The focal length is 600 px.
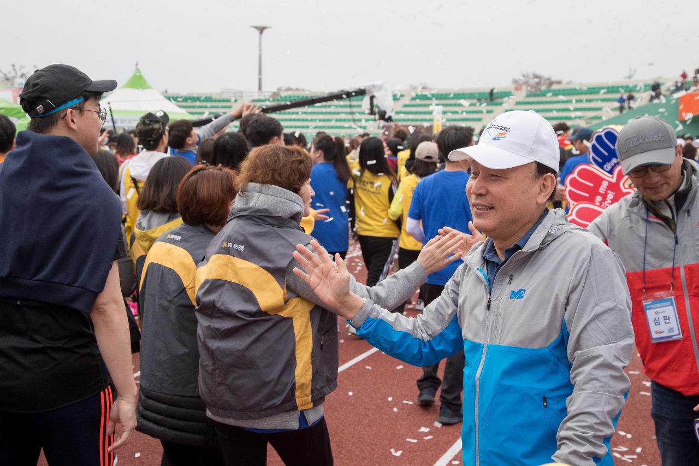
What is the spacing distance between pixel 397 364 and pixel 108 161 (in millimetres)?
3264

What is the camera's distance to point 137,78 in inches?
699

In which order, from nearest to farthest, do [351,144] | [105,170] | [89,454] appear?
1. [89,454]
2. [105,170]
3. [351,144]

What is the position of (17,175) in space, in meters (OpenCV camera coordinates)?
(-1.18, -0.20, 2.12)

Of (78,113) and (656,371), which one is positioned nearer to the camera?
(78,113)

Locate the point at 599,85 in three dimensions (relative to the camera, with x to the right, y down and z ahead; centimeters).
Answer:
(1706, -1007, 4066)

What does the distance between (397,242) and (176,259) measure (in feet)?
15.5

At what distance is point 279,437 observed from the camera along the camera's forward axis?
2.45 metres

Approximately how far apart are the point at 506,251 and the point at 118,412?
5.17 ft

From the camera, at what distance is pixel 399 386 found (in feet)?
17.3

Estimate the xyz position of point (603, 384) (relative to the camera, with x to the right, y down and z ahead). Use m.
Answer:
(0.66, 0.40, 1.56)

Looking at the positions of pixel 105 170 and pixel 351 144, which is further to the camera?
pixel 351 144

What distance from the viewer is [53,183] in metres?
2.10

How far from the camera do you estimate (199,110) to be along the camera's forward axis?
147 feet

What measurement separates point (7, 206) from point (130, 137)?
5.53m

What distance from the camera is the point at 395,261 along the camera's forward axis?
1071 centimetres

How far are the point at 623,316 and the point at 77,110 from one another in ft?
6.55

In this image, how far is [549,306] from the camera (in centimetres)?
168

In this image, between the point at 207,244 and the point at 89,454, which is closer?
the point at 89,454

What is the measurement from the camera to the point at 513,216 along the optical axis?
1797 millimetres

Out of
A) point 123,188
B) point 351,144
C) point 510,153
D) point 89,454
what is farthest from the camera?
point 351,144

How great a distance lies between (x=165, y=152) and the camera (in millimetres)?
5680

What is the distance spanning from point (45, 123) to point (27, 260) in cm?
52
